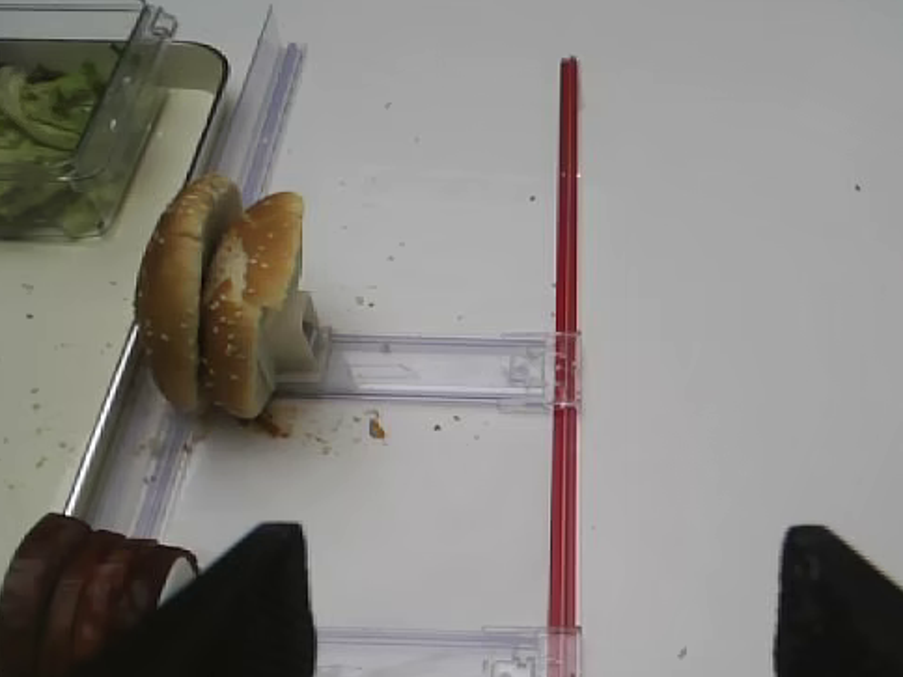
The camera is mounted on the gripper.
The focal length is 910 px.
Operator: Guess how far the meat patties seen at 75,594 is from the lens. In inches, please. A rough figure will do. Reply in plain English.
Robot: The meat patties seen at 75,594 appear at a camera distance of 11in.
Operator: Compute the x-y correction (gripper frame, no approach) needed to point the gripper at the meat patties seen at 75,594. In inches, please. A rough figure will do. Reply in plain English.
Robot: The in-plane displacement from the gripper axis to the meat patties seen at 75,594 amounts to 6in to the left and 4in down.
